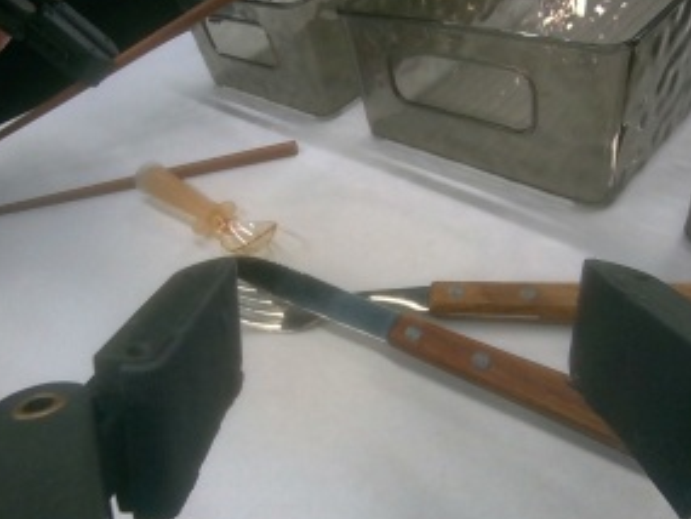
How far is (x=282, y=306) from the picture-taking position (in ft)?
0.77

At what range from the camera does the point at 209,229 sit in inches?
11.28

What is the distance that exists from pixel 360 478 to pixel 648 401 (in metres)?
0.12

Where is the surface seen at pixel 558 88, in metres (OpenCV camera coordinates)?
(0.084, -0.067, 0.204)

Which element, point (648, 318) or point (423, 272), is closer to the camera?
point (648, 318)

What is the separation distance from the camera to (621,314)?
0.09m

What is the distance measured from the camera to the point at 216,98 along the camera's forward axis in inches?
16.27

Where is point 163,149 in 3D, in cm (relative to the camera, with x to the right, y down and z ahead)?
(-12.8, -7.8, 37.5)

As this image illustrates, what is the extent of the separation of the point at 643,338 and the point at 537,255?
149mm

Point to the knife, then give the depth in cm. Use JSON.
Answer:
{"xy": [452, 338], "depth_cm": 18.9}

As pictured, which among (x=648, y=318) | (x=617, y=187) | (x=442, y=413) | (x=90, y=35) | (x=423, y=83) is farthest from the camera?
(x=90, y=35)

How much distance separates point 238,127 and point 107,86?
0.641 feet

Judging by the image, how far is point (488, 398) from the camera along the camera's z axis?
183mm

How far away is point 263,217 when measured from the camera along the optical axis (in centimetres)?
29.1

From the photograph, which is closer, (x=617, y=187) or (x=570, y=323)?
(x=570, y=323)

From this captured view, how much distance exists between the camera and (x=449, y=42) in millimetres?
230

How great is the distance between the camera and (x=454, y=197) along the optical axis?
0.861 ft

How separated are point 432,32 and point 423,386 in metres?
0.15
